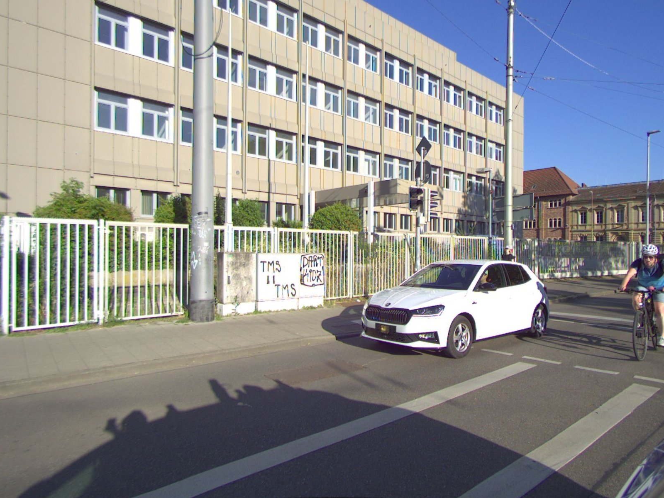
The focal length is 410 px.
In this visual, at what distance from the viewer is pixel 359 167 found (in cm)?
3632

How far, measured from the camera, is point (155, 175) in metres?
24.8

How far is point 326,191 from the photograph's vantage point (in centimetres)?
2916

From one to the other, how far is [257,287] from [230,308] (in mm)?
795

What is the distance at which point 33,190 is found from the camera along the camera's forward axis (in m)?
21.0

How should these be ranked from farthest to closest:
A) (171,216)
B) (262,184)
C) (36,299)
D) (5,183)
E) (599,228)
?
(599,228) → (262,184) → (5,183) → (171,216) → (36,299)

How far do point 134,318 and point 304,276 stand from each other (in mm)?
3893

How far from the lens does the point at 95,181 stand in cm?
2282

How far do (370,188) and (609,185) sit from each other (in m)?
66.0

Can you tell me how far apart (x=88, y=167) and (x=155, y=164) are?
359 centimetres

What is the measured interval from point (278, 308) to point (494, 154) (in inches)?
1949

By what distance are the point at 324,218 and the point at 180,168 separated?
1286cm

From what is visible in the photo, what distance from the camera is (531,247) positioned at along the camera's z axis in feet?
64.0

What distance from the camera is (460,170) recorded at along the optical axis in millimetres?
46630

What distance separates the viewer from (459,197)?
46.1 metres

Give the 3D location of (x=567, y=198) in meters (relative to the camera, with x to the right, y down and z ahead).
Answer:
(42.38, -8.66, 73.50)

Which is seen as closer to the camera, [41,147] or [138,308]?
[138,308]

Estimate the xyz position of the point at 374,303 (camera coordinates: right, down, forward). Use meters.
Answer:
(0.68, 0.83, 6.60)

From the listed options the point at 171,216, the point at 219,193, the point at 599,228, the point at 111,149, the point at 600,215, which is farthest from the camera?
the point at 600,215

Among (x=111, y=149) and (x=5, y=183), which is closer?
(x=5, y=183)

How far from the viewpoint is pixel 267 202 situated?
30137 mm

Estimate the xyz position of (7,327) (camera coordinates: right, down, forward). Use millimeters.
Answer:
(-5658, 1314, 7254)

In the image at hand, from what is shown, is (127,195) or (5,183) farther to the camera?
(127,195)
